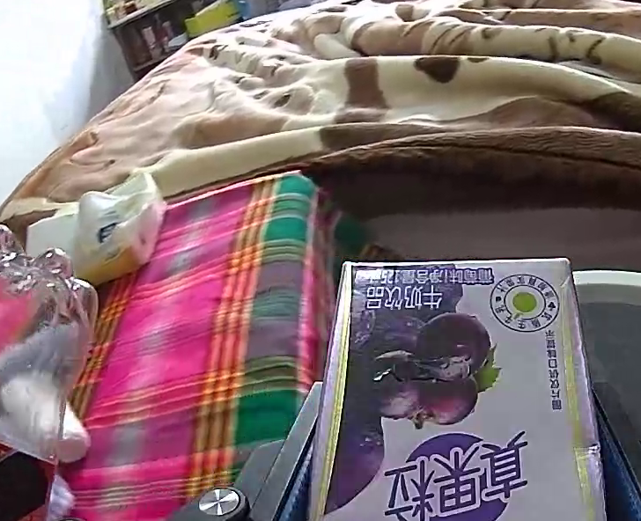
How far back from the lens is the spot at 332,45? 43.8 inches.
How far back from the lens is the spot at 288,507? 3.2 inches.
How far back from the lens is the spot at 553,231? 19.8 inches.
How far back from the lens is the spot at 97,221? 17.9 inches.
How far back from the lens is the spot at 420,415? 3.6 inches.
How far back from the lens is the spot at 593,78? 21.6 inches.
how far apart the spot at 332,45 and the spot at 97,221 32.0 inches.
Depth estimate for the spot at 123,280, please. 18.6 inches.
